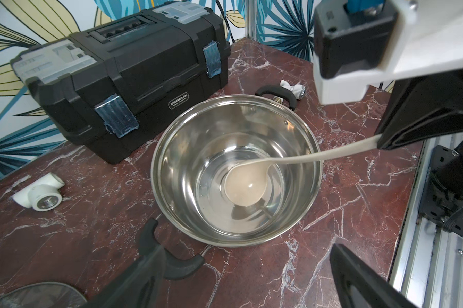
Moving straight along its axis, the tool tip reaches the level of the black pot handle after 309 millimetres.
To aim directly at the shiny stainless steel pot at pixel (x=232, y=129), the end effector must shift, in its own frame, down.
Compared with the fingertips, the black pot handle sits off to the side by 48 millimetres right.
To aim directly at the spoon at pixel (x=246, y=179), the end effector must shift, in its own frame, down.
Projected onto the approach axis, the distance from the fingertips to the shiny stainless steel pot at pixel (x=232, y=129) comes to 299 millimetres.
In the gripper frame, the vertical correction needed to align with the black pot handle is 38 millimetres up.
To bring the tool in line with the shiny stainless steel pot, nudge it left.
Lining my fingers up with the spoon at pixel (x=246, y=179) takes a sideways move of 1 millimetre left.
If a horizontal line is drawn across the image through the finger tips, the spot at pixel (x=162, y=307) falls below it.
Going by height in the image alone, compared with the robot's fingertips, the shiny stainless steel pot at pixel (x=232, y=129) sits higher.
